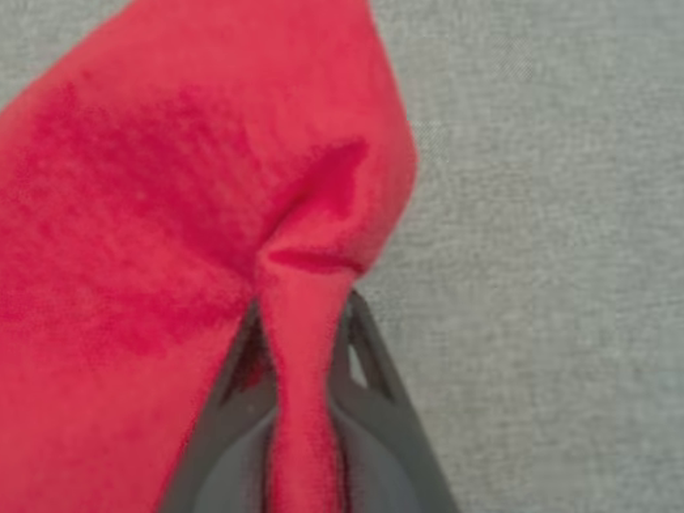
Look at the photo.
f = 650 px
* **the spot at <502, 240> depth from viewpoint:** 18.4 centimeters
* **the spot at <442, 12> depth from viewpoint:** 21.8 centimeters
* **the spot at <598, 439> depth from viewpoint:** 16.5 centimeters
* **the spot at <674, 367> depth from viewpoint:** 17.5 centimeters
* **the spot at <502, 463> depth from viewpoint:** 16.0 centimeters
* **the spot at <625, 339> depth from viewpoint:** 17.7 centimeters
